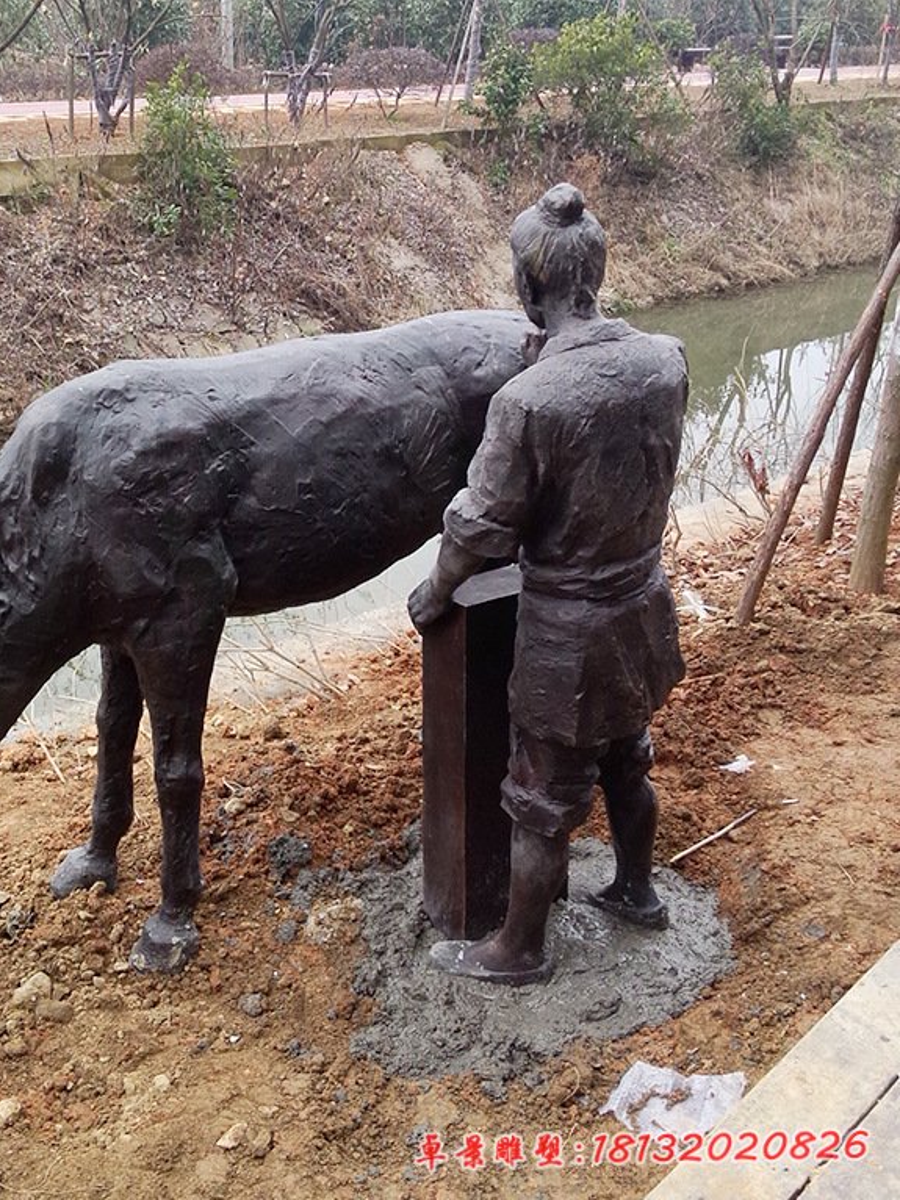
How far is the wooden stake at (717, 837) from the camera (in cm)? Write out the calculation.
Endpoints: (668, 865), (758, 809)
Physical size: about 38.3 cm
Apparent size = sqrt((758 - 668)^2 + (865 - 809)^2) = 106 px
Focal length: about 1220 px
Depth = focal length * physical size / apparent size = 1220 * 38.3 / 106 = 440.8 cm
